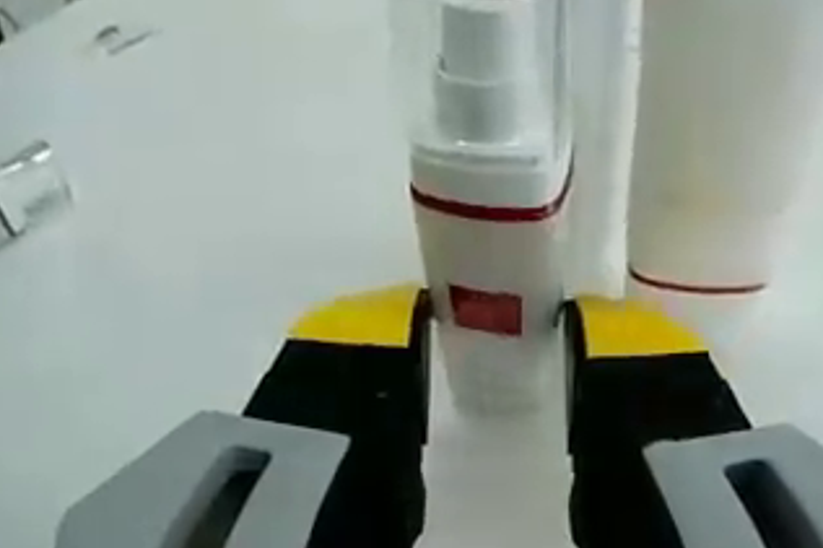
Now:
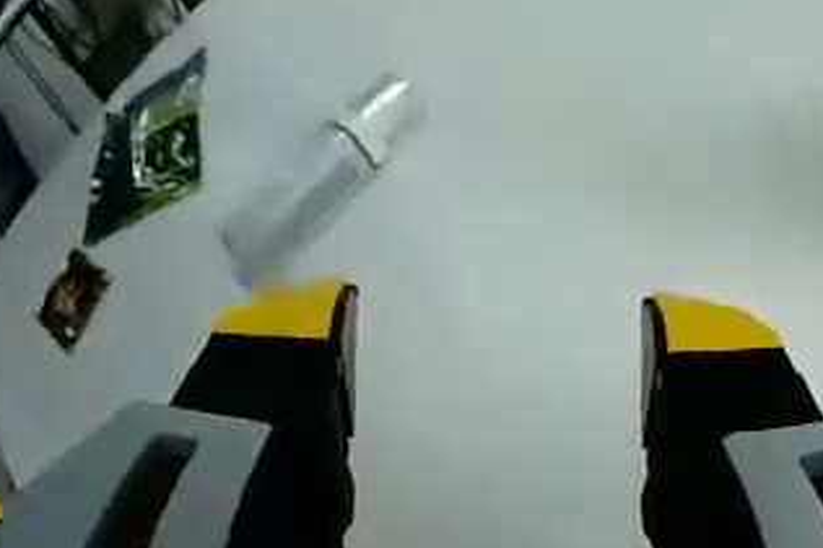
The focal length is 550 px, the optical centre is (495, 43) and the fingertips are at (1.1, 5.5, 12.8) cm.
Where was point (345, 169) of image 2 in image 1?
out of view
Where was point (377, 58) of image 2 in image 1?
[62, 135]
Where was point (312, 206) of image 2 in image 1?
out of view
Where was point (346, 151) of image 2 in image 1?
out of view
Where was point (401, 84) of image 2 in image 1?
[45, 153]
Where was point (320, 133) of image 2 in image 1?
out of view
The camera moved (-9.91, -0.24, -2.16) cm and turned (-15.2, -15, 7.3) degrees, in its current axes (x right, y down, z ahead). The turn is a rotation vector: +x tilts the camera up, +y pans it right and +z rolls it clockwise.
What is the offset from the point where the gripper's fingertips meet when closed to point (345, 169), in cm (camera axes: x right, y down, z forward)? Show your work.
Same point in image 1: out of view, so can't triangulate
Depth by eye ≈ 24.4 cm
Right of the camera ≈ -7.0 cm
Down from the camera ≈ 5.9 cm
Offset = (right, down, depth) - fingertips = (-7.0, 5.9, 24.4) - (1.1, 5.5, 12.8) = (-8.1, 0.4, 11.6) cm
Is that point where the fingertips would close? no
